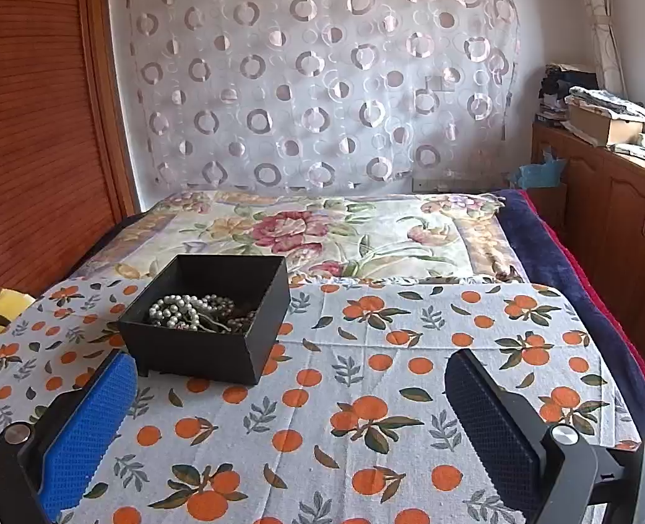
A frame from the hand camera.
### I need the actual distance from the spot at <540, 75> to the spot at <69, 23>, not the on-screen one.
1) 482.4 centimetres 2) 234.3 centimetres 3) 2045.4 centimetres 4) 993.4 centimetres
2) 234.3 centimetres

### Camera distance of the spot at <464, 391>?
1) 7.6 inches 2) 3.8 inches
2) 3.8 inches

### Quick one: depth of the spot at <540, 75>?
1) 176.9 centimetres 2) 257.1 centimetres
1) 176.9 centimetres

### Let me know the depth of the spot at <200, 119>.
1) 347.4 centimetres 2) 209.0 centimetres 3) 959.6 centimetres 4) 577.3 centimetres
2) 209.0 centimetres

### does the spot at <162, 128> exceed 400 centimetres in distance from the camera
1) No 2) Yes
1) No

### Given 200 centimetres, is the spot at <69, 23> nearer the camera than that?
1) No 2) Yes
2) Yes

